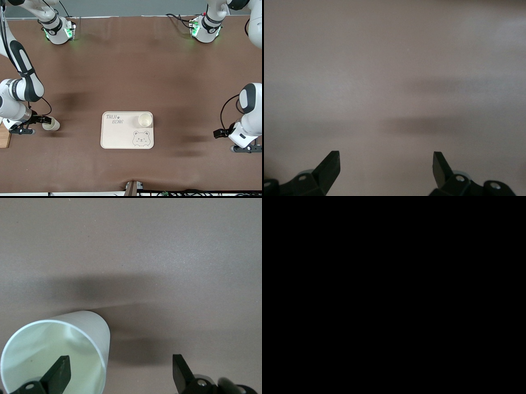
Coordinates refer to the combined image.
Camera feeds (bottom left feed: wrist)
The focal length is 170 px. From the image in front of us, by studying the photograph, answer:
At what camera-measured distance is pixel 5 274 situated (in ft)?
0.677

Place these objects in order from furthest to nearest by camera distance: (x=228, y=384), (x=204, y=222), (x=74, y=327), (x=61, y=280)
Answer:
(x=61, y=280) > (x=204, y=222) > (x=74, y=327) > (x=228, y=384)

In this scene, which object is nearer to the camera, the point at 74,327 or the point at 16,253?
the point at 74,327

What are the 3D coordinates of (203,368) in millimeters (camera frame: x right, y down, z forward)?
(85, 85, 202)

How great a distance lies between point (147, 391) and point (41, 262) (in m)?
0.199

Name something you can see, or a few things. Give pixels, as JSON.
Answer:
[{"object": "cup", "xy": [55, 357]}]

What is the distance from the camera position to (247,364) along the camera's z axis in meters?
0.198

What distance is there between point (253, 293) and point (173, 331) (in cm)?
9.7

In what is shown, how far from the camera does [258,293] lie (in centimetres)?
18.7

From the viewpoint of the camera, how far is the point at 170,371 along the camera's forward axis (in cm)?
20.6

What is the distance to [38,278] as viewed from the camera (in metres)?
0.204

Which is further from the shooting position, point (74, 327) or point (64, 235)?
point (64, 235)

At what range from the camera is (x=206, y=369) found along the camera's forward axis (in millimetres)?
202

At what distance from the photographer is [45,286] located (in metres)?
0.204

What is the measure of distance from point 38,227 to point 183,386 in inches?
8.34

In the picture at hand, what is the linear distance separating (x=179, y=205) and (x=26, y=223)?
0.172 m

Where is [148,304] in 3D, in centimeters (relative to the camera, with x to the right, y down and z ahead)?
(2.0, 0.9, 19.7)

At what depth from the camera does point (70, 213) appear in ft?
0.627
